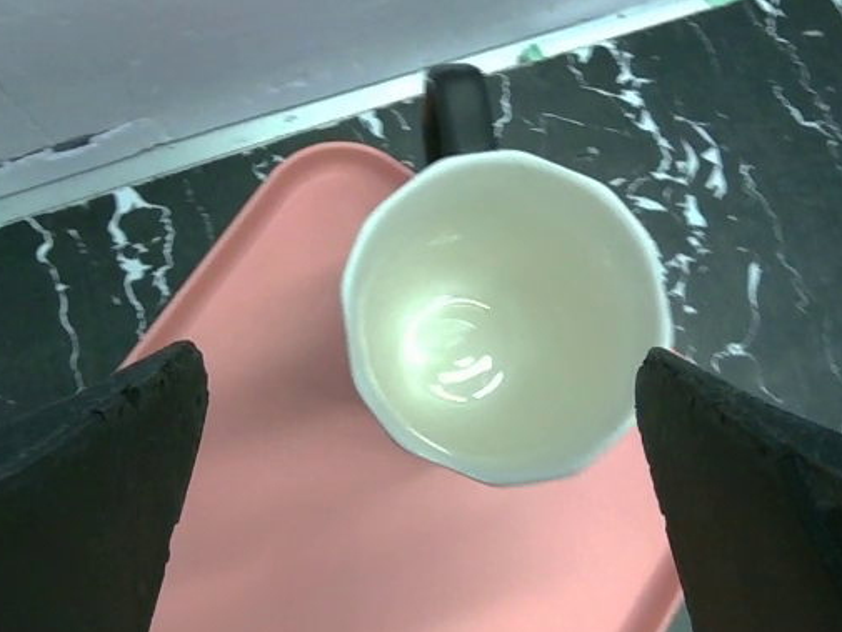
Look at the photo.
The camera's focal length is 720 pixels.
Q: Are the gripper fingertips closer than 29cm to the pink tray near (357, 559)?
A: Yes
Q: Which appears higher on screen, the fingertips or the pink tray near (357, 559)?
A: The fingertips
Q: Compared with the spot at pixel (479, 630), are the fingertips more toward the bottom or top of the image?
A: Top
